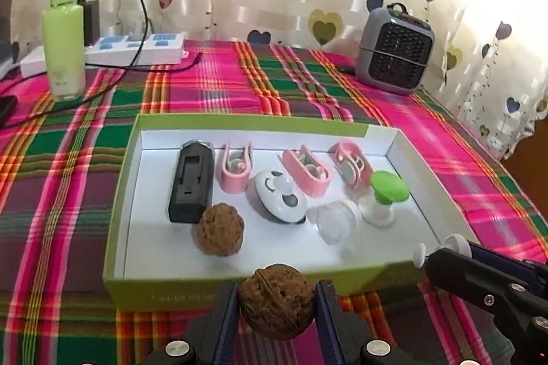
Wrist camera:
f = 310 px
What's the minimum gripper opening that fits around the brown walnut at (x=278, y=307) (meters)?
0.028m

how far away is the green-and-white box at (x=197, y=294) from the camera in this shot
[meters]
0.145m

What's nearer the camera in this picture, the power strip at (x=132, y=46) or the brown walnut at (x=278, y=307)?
the brown walnut

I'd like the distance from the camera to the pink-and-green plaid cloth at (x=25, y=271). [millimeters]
147mm

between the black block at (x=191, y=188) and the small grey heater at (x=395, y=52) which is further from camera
the small grey heater

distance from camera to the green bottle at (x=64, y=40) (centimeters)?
23.0cm

